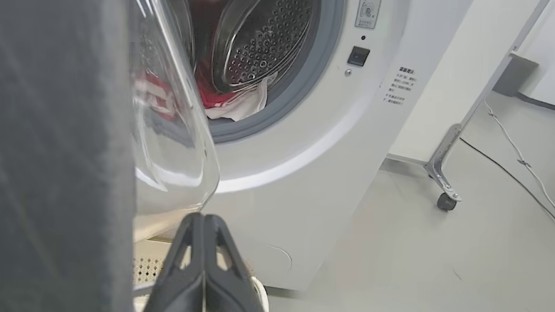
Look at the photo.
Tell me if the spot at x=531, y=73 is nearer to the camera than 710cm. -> yes
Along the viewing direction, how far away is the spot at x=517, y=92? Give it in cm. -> roughly 328.5cm
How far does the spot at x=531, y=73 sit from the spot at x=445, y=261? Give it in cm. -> roughly 283.7cm
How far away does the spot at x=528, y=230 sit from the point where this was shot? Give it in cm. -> roughly 132.8cm
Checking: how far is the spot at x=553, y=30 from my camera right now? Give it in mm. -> roughly 3074mm
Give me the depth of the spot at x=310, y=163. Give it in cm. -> roughly 53.3cm
